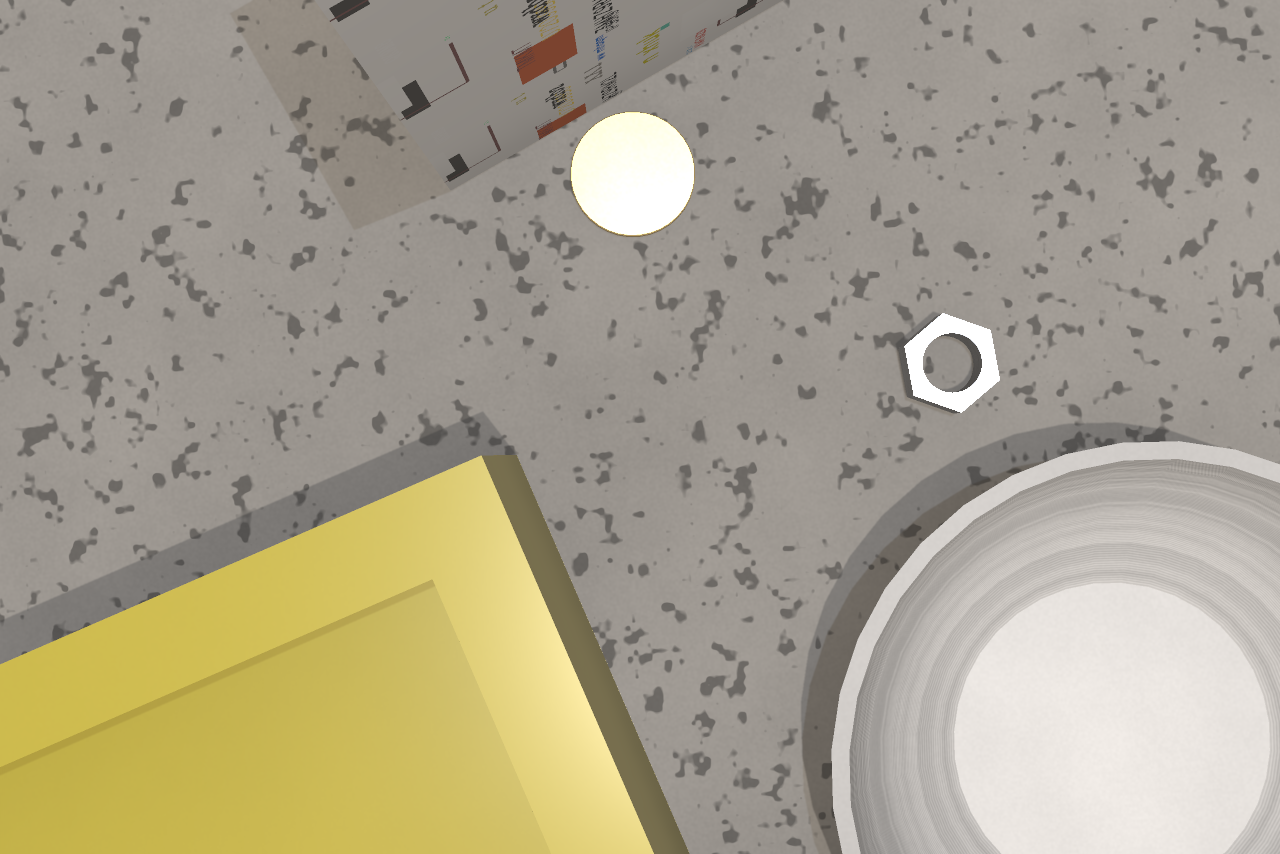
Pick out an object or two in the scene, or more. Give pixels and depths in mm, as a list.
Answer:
- coin (632,174): 333 mm

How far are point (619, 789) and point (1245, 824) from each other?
136mm

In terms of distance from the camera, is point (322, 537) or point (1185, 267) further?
point (1185, 267)

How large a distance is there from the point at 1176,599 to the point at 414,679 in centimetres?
14.2

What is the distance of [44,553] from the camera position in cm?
33.4

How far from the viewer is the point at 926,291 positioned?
0.335m

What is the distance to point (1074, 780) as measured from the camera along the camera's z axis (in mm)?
330

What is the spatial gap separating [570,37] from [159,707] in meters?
0.148

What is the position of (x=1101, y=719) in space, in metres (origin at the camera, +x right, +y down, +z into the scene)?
(0.085, 0.054, 0.330)

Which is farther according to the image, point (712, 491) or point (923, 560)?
point (712, 491)

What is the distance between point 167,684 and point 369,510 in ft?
0.127

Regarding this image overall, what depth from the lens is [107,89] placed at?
13.21 inches

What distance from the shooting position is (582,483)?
13.16 inches

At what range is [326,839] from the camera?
33.0 cm

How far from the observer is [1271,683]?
1.078ft

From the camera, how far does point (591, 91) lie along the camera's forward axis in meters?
0.319

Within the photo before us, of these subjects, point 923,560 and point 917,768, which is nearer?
point 923,560

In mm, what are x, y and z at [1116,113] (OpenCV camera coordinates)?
(90, -59, 335)
